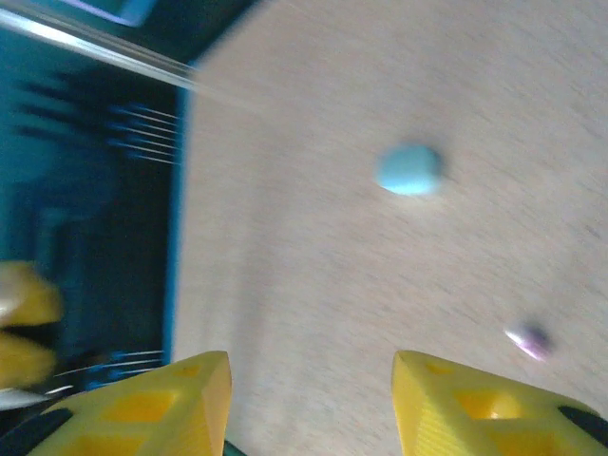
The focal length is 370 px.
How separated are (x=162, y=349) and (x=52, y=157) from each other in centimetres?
45.8

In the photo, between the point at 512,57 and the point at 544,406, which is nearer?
the point at 544,406

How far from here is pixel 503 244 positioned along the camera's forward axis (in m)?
0.284

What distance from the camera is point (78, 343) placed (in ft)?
2.383

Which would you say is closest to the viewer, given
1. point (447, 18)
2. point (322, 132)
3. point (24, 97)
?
point (447, 18)

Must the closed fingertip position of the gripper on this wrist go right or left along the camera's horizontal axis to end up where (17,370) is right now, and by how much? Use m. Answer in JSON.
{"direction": "left", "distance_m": 0.138}

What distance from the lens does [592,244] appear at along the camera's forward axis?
0.241 meters

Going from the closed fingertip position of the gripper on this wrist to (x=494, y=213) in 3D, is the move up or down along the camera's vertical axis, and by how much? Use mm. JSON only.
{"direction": "up", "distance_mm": 49}

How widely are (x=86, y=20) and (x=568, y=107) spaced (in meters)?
0.840

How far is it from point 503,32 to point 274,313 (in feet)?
1.304

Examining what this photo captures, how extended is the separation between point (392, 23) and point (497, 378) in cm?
40.7

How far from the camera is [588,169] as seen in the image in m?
0.247

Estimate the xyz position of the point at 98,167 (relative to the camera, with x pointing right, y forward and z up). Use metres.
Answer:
(-0.433, 0.771, 0.134)

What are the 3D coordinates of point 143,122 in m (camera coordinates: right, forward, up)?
(-0.365, 0.837, 0.248)

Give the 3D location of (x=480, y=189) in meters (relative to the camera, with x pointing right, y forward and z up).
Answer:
(0.143, 0.302, 0.035)

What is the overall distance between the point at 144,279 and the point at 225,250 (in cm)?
29.7

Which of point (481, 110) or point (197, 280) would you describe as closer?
point (481, 110)

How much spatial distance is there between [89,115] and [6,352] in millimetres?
736

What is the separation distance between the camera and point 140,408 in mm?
71

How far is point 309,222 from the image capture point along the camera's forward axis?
1.527 ft

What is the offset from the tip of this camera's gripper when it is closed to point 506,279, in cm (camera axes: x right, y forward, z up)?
(15.1, 18.6, -0.2)

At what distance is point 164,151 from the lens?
861 mm

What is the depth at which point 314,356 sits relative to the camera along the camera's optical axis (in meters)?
0.434

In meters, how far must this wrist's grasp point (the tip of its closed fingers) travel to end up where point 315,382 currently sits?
0.363

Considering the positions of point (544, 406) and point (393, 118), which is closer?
point (544, 406)

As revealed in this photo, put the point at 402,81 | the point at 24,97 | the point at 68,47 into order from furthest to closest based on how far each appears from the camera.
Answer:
the point at 68,47
the point at 24,97
the point at 402,81

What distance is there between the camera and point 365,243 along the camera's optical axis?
39.1 cm
